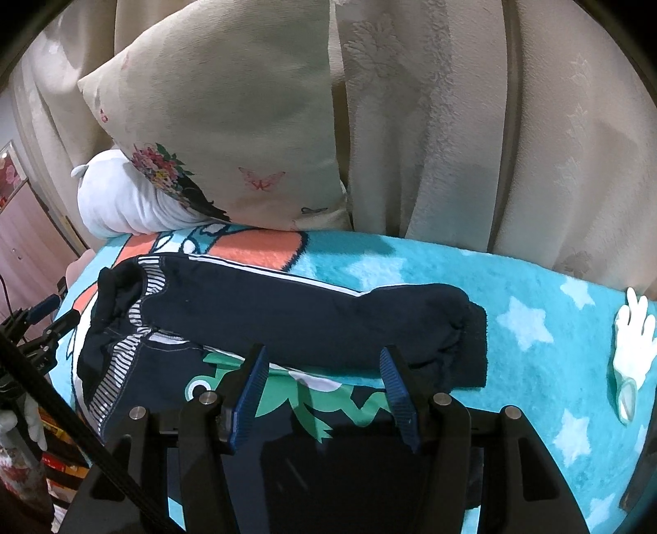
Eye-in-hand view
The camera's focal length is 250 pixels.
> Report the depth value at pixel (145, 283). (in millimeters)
Close to 267 millimeters.
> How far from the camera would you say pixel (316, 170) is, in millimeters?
About 211 millimeters from the camera.
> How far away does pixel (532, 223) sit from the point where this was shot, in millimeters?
Approximately 188 millimeters.
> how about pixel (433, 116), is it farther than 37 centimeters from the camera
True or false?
False.
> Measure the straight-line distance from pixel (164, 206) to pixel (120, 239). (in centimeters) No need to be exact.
Around 24 centimeters.
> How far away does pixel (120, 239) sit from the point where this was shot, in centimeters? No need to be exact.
It's about 43 centimeters away.
